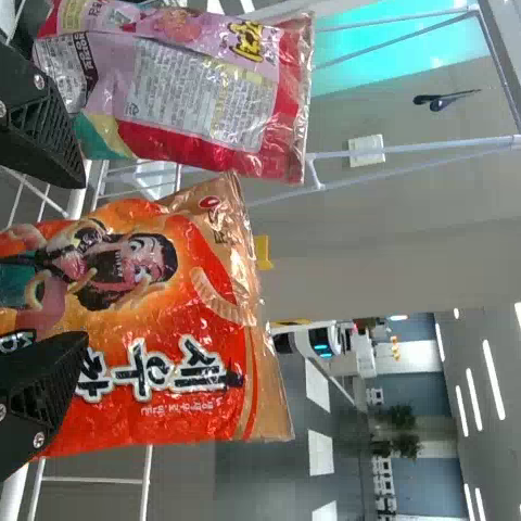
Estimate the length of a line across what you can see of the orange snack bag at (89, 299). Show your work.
Real size ≈ 12.6 cm
Edges: (88, 215), (91, 450)
Apparent size = √((91 − 88)² + (450 − 215)²) = 235 px
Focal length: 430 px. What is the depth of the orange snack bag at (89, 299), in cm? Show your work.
Depth = focal length × real size / apparent size = 430 × 12.6 / 235 = 23.1 cm
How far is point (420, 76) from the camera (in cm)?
153.3
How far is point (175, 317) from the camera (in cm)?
23.2
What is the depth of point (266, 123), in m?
0.300
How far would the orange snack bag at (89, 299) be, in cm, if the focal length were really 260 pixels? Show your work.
Depth = focal length × real size / apparent size = 260 × 12.6 / 235 = 13.9 cm
